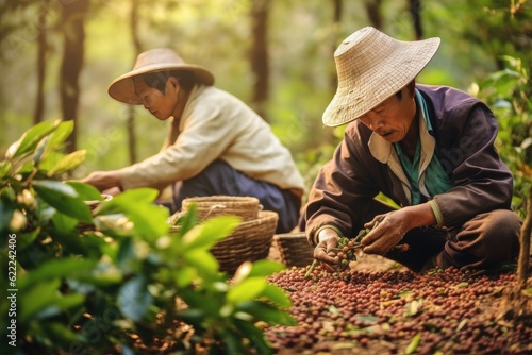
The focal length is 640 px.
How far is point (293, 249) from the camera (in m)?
3.691
